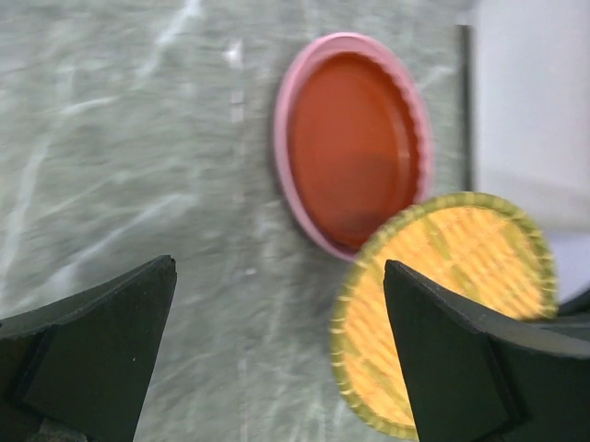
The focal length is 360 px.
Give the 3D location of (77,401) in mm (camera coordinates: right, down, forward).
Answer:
(-50, 41, 83)

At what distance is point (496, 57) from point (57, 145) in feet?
1.524

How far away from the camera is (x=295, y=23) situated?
11.83 inches

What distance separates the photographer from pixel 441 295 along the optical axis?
0.337 ft

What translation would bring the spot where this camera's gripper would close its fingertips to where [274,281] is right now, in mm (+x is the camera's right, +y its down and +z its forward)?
(-10, 28, 137)

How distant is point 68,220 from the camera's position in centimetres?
19.9

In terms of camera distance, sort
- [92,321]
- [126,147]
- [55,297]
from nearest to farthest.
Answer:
[92,321], [55,297], [126,147]

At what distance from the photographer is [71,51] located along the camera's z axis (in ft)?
0.655

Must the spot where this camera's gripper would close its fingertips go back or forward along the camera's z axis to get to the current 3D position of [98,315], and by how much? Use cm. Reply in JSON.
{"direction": "back", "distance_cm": 5.8}

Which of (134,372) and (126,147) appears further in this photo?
(126,147)

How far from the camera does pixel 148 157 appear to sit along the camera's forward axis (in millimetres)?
226

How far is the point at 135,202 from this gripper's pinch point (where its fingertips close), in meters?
0.120

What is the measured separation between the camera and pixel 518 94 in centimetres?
40.6

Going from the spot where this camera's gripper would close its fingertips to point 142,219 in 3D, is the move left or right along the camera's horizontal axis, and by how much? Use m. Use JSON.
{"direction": "left", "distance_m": 0.088}

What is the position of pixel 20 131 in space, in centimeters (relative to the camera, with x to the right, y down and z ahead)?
(-14.2, -4.8, 18.5)

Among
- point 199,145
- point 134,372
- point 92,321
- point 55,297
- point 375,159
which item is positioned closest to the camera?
point 92,321

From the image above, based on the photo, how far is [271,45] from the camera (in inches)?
11.24

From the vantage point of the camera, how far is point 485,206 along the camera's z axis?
9.15 inches

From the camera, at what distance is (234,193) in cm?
26.4

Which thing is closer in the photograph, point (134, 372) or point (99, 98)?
point (134, 372)

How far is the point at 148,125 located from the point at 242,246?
0.104 m

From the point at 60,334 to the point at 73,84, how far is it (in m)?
0.176

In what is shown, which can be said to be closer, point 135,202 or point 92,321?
point 92,321

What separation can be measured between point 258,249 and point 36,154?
0.152 m

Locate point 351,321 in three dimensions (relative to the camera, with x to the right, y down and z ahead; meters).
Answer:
(0.035, 0.060, 0.220)

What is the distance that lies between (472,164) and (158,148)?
1.409 ft

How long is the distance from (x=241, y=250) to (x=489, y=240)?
0.572ft
